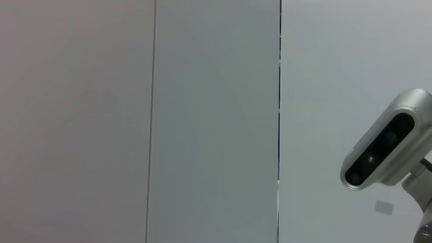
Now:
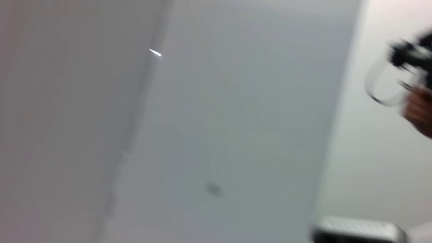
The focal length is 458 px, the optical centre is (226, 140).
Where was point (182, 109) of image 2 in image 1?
[327, 128]
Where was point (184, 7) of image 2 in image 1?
[306, 23]
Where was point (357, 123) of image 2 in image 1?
out of view
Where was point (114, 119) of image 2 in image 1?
[261, 153]
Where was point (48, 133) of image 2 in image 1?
[207, 181]
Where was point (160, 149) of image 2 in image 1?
[312, 174]
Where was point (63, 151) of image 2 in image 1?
[223, 195]
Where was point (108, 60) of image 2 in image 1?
[246, 96]
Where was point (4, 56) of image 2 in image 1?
[157, 117]
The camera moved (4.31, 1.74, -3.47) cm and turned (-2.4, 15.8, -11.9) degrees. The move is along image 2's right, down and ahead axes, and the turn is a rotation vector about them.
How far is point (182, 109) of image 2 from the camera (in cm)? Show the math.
Same point in image 1: (327, 128)
Lens distortion: small
Corrected for the turn = (327, 128) rotated by (2.4, -15.8, 11.9) degrees = (202, 117)
Parallax in x = 202 - 182 = 20 px
Pixels from centre = 202 - 226 = -24 px
Depth = (focal length * move right - pixels from centre * move ahead) / parallax = (458 * 4.31 - (-24) * (-3.47)) / 20 = (1973.98 - 83.28) / 20 = 1890.7 / 20 = 94.5 cm
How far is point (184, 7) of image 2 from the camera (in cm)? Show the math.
Same point in image 1: (306, 23)
Lens distortion: small
Corrected for the turn = (306, 23) rotated by (2.4, -15.8, 11.9) degrees = (204, 10)
Parallax in x = 204 - 184 = 20 px
Pixels from centre = 204 - 226 = -22 px
Depth = (focal length * move right - pixels from centre * move ahead) / parallax = (458 * 4.31 - (-22) * (-3.47)) / 20 = (1973.98 - 76.34) / 20 = 1897.64 / 20 = 94.9 cm
